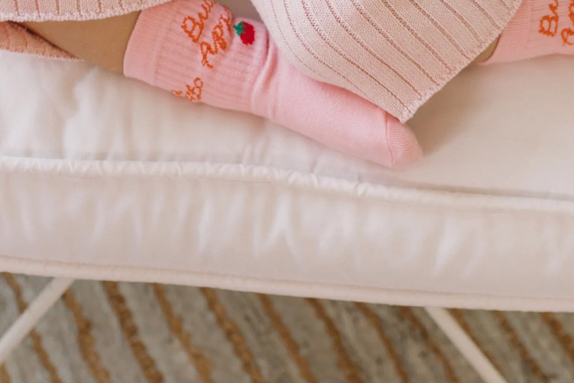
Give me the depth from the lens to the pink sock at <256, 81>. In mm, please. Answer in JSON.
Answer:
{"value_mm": 682}
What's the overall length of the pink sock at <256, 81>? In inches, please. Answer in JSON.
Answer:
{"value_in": 6}
